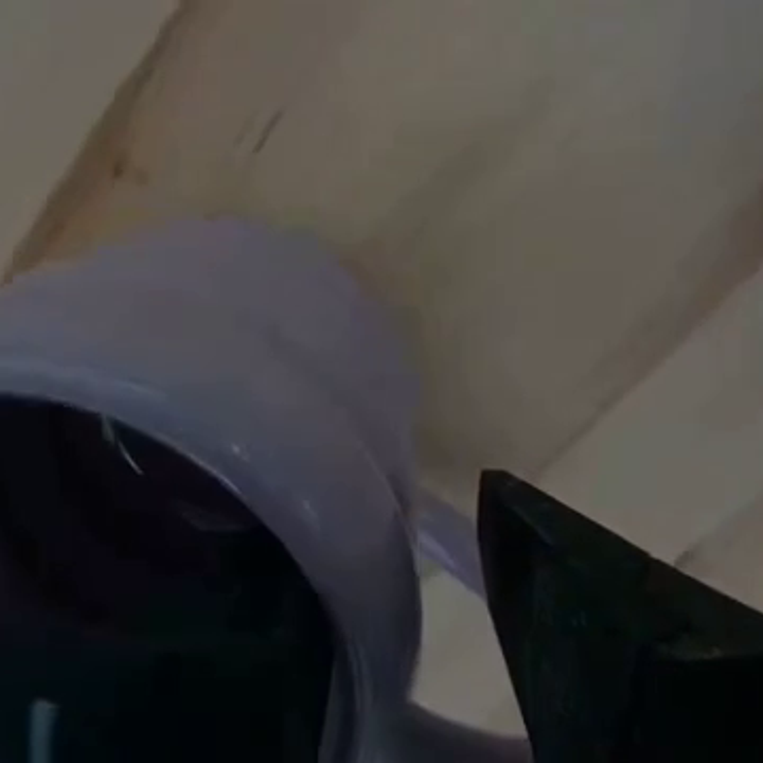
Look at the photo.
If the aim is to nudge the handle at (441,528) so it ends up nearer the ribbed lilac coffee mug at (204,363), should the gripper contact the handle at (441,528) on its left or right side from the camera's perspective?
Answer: right
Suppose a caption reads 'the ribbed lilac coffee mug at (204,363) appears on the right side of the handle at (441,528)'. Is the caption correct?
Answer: no
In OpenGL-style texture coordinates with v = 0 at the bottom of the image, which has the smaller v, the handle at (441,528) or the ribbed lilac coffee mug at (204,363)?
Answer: the handle
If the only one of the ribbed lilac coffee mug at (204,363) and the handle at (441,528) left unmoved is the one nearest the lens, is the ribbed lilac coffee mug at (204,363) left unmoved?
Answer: yes
